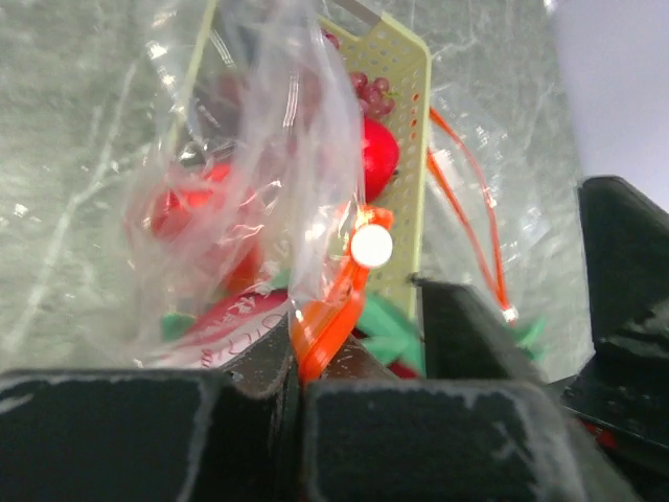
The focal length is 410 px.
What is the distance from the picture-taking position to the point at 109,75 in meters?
0.31

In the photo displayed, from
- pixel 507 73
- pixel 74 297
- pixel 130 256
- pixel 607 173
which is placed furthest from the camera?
pixel 607 173

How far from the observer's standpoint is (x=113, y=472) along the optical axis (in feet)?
0.11

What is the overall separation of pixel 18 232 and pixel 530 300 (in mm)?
568

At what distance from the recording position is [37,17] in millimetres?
295

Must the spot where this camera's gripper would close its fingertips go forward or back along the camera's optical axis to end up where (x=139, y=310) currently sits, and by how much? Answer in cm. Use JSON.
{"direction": "forward", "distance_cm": 14.6}

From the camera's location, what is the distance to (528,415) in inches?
1.27

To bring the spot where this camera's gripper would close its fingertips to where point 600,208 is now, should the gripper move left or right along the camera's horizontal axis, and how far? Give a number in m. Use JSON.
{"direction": "right", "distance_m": 0.097}

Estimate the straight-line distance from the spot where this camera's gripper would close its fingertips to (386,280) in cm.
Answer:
22.0

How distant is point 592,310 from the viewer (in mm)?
165

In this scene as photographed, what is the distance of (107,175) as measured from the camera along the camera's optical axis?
30.1cm

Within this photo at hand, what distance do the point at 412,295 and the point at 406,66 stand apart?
23.7 centimetres

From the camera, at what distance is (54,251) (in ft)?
0.90

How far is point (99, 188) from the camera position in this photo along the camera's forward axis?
0.30 metres

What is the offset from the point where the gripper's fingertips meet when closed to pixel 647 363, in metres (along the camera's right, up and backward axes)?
(0.121, -0.024, -0.008)

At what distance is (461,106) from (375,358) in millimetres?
549

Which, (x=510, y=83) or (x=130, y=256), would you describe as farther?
(x=510, y=83)

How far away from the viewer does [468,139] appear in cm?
55.3

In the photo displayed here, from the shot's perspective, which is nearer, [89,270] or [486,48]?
[89,270]

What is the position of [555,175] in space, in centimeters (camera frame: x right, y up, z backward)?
(36.5, 12.9, -66.8)

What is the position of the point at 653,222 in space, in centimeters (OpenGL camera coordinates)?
(10.9, 1.1, -13.7)

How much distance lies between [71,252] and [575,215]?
2.335ft

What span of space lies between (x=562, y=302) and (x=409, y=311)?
1.301 ft

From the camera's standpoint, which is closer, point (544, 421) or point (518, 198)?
point (544, 421)

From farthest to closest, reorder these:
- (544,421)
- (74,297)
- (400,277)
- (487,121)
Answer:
1. (487,121)
2. (400,277)
3. (74,297)
4. (544,421)

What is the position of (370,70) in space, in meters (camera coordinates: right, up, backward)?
(0.039, 0.192, -0.426)

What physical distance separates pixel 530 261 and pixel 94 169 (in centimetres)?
54.1
